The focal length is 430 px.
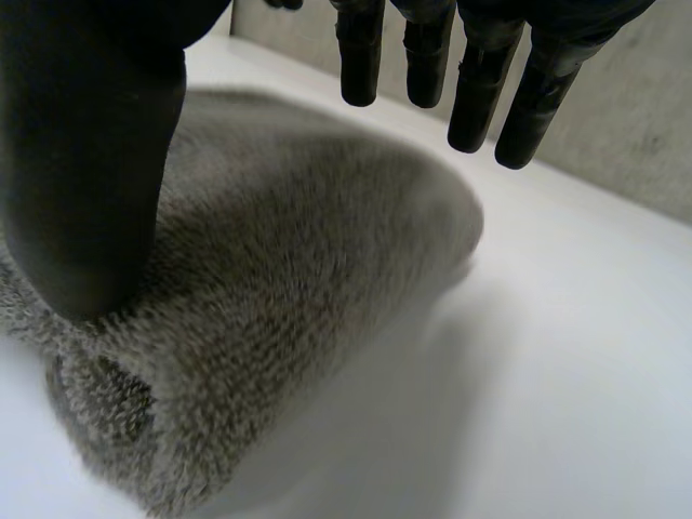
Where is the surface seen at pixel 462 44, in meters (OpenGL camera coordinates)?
(0.175, 0.308, -0.617)

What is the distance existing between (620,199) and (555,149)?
10.6cm

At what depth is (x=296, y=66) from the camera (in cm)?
76.7

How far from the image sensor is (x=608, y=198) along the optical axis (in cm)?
53.1

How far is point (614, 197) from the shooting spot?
0.538m

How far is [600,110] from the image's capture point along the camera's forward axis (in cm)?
53.8

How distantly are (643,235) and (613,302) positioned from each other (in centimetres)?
16.3

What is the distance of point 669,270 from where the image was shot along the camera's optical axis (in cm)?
40.9

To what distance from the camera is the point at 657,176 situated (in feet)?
1.711

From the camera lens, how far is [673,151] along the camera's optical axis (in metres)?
0.506

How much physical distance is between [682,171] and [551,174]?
14.4cm

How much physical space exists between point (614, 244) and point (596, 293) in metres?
0.104

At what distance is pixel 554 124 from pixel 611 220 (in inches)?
6.75

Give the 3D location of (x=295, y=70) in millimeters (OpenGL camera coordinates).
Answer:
(-81, 324, -743)

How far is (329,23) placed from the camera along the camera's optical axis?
0.742 metres

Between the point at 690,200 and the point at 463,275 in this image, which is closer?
the point at 463,275

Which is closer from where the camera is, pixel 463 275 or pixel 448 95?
pixel 463 275

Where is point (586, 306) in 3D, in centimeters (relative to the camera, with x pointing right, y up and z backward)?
(19.6, -4.1, -34.0)

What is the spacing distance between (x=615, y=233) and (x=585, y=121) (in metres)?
0.185

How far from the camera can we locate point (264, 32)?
2.742 ft
